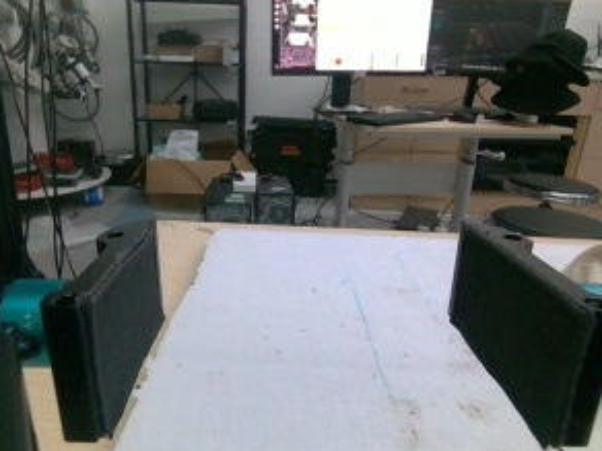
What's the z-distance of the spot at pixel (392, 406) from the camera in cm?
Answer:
24.9cm
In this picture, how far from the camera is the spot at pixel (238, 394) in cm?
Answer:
24.8cm
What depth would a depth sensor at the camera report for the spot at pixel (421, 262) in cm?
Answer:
43.6cm
